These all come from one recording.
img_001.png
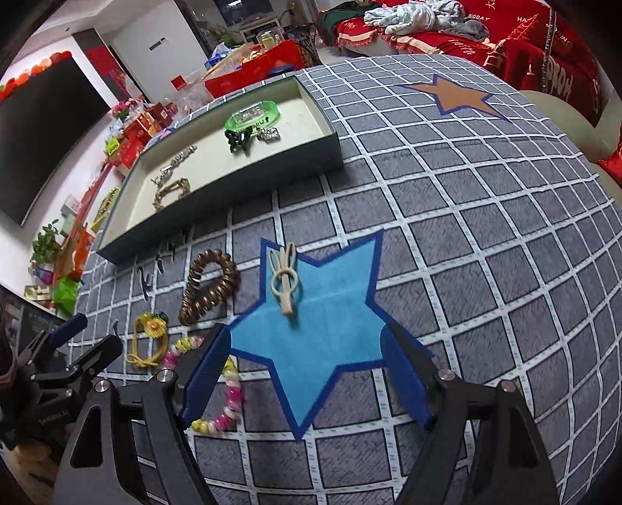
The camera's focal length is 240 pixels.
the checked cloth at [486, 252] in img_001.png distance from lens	0.125 meters
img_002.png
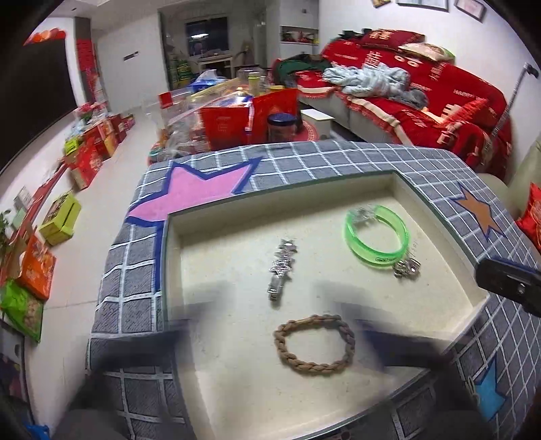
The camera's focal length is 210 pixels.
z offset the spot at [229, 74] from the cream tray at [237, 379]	4.100 meters
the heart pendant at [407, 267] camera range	0.179 meters
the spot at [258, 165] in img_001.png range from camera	0.175 meters
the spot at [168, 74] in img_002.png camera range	3.229 meters
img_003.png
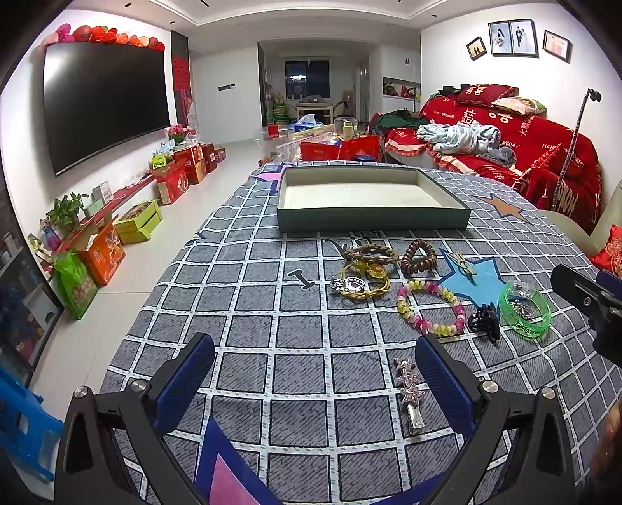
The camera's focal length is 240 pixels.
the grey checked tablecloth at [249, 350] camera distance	0.180 meters
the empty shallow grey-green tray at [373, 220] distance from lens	0.309 meters
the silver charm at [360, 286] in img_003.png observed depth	0.231 meters
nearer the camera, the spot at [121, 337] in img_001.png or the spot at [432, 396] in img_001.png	the spot at [432, 396] in img_001.png
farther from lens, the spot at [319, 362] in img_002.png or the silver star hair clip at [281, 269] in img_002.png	the silver star hair clip at [281, 269] in img_002.png
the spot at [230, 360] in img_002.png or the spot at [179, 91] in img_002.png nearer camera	the spot at [230, 360] in img_002.png
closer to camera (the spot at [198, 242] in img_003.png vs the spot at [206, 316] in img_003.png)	the spot at [206, 316] in img_003.png
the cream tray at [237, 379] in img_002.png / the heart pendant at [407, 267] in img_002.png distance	0.188 meters
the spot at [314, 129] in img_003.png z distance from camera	1.118 meters
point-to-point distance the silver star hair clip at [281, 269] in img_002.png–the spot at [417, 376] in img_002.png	0.163 meters
